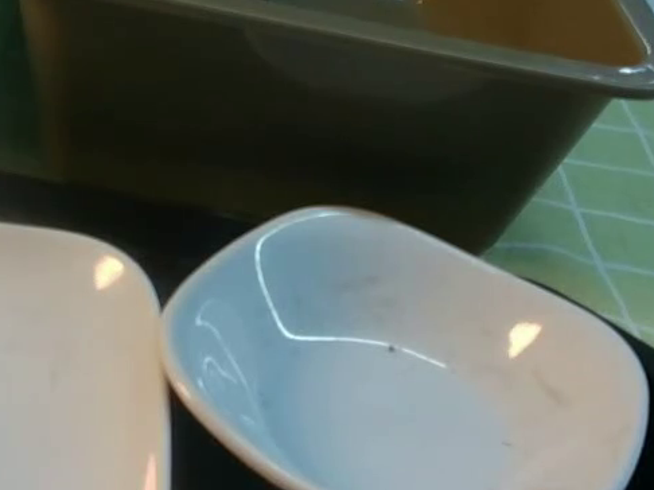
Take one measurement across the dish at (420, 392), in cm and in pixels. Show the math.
Real size ≈ 12.7 cm
Edges: (185, 283), (623, 489)
Apparent size = √((623 − 185)² + (489 − 283)²) = 484 px
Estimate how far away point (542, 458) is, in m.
0.339
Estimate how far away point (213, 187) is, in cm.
42.4
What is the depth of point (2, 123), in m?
0.459
